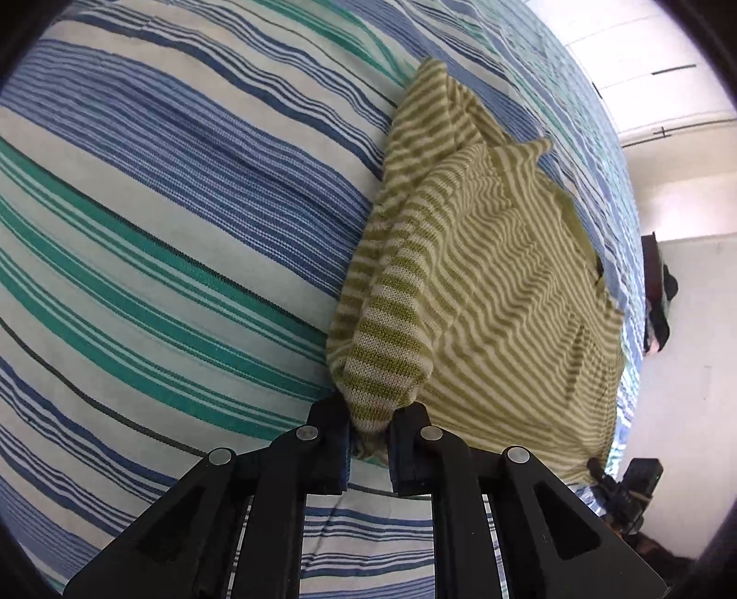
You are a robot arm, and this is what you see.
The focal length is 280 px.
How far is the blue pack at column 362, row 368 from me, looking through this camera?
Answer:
I can't spot any blue pack.
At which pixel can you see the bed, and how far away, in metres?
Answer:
column 184, row 207, 0.089 m
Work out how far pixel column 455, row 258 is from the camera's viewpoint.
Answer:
About 0.143 m
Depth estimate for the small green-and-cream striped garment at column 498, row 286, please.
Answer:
About 0.159 m
